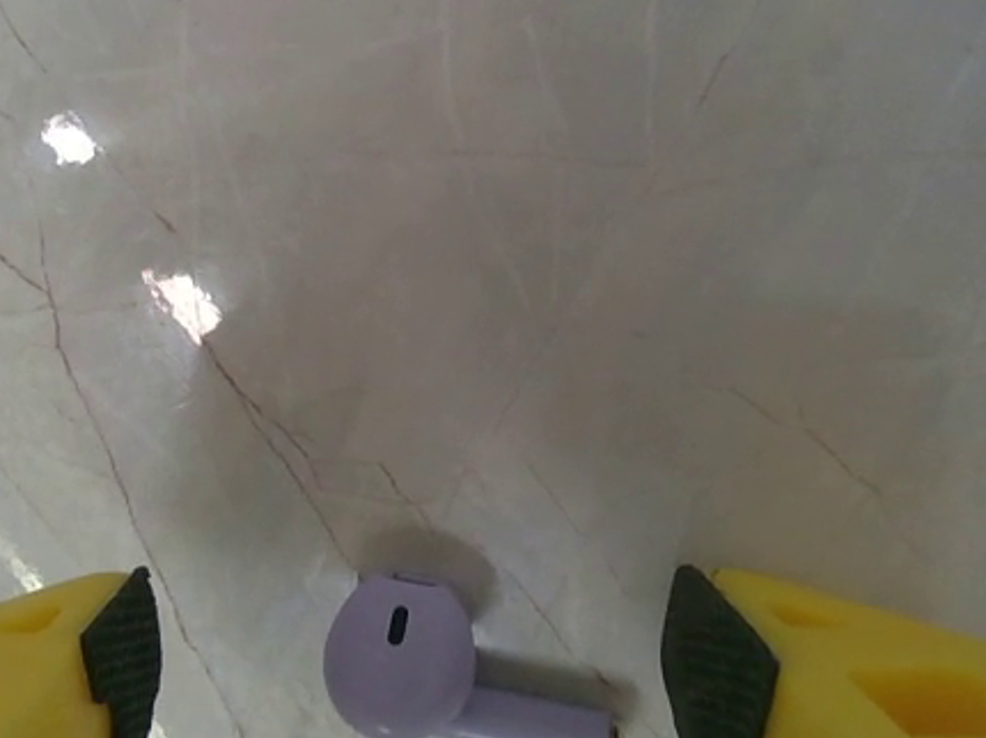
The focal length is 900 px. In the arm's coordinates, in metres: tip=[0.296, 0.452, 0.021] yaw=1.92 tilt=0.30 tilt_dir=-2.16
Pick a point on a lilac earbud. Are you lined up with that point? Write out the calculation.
Lilac earbud: at (400, 640)
Where the gripper would land: (411, 617)
Offset right in the picture: about -0.002 m
Offset up in the picture: about -0.002 m
Picture right, in the arm's axes = (cos(yaw), sin(yaw)) = (cos(1.92), sin(1.92)) = (-0.342, 0.940)
Picture up, in the arm's axes = (-sin(yaw), cos(yaw)) = (-0.940, -0.342)
Move = offset right * picture right + offset up * picture up = -0.002 * (-0.342, 0.940) + (-0.002) * (-0.940, -0.342) = (0.003, -0.001) m
New position = tip + move = (0.296, 0.452) + (0.003, -0.001) = (0.299, 0.451) m
Length of the move = sqrt(0.003^2 + (-0.001)^2) = 0.003 m
Lined up (within 0.02 m)? 0.003 < 0.02, so yes
